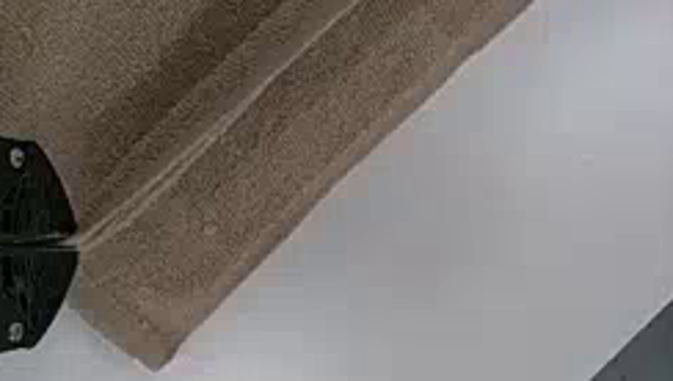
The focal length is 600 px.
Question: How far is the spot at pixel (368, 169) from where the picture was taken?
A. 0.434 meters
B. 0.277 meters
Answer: B

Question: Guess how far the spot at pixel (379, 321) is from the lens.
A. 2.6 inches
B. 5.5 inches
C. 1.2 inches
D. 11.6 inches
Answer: D

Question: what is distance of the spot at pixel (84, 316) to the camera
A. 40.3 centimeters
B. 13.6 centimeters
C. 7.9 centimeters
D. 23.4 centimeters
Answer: D

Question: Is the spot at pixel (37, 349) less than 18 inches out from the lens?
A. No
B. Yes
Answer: B

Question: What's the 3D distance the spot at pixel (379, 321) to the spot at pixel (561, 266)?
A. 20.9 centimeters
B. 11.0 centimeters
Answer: B

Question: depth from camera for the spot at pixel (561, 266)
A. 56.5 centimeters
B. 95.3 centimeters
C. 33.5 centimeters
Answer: C

